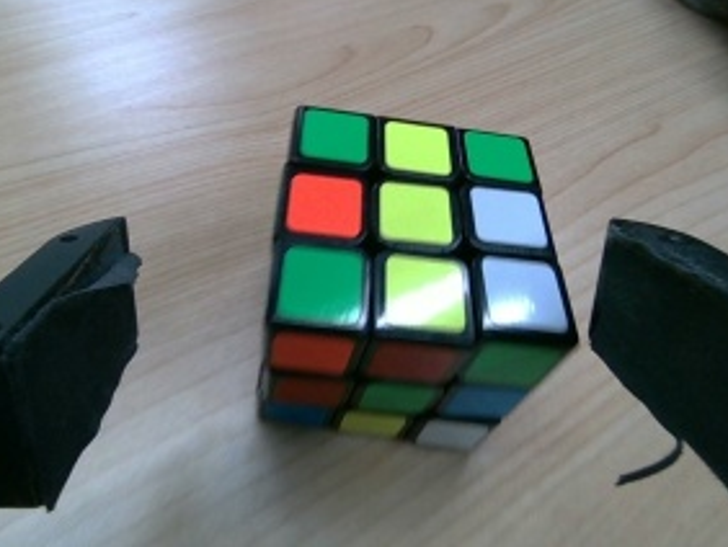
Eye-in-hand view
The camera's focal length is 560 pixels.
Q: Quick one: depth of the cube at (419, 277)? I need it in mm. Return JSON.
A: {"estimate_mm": 108}
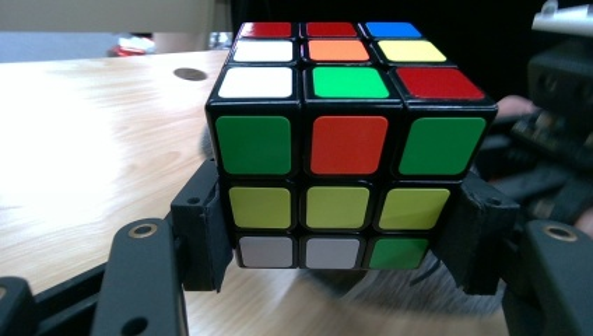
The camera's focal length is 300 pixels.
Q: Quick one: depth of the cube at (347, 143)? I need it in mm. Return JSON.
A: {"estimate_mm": 71}
